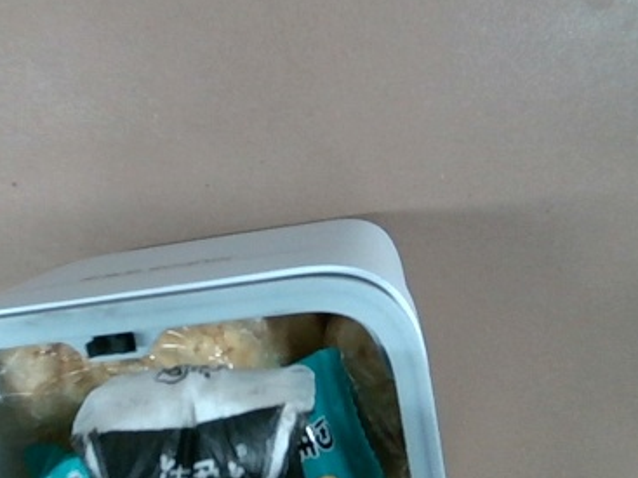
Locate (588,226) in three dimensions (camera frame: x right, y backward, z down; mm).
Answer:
(100, -262, -5)

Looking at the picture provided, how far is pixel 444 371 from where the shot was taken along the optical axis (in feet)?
0.903

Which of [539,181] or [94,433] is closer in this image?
[94,433]

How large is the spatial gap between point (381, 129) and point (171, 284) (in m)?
0.130

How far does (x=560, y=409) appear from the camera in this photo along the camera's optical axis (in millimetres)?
275

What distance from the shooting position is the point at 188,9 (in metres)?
0.258

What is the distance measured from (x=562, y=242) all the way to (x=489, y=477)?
9.9 cm

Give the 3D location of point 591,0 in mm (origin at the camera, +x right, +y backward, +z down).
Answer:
(97, -247, -86)

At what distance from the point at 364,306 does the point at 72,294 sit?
0.074 metres

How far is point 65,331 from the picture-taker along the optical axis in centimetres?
15.9

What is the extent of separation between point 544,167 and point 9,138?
0.216 m

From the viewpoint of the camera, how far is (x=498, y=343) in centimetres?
27.2

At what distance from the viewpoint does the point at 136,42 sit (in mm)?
262

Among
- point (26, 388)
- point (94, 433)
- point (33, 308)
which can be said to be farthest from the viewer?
point (26, 388)

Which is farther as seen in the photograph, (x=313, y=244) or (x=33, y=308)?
(x=313, y=244)

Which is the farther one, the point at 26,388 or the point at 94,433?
the point at 26,388

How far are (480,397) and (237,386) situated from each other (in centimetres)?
17.8

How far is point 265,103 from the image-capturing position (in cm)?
26.2

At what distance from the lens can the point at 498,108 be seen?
256mm

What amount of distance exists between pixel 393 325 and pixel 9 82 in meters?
0.206

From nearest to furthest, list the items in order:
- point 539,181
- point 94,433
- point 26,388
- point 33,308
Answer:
point 94,433 → point 33,308 → point 26,388 → point 539,181

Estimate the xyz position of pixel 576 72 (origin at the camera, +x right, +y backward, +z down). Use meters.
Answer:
(0.093, -0.252, -0.061)

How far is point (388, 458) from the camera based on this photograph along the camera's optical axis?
0.648ft
